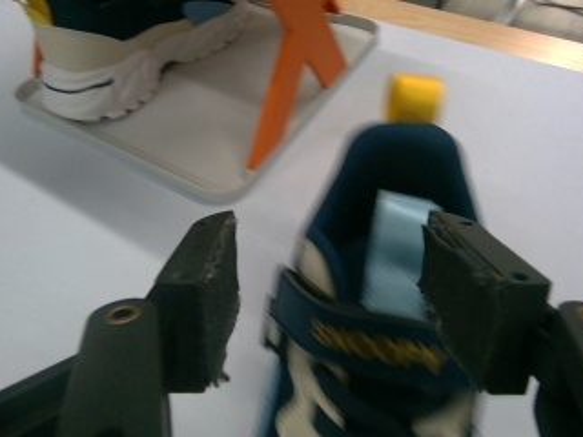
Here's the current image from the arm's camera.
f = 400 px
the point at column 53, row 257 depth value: 25.3 cm
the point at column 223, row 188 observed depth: 27.7 cm
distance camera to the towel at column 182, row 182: Towel not found
